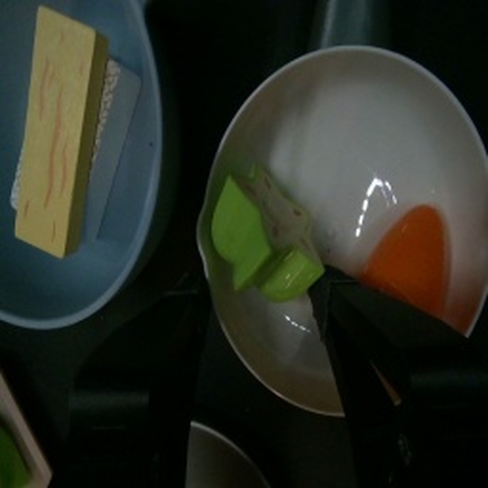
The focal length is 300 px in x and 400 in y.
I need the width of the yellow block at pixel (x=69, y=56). I'd estimate 2.8 cm.
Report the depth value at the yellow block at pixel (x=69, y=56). About 12.1 cm.
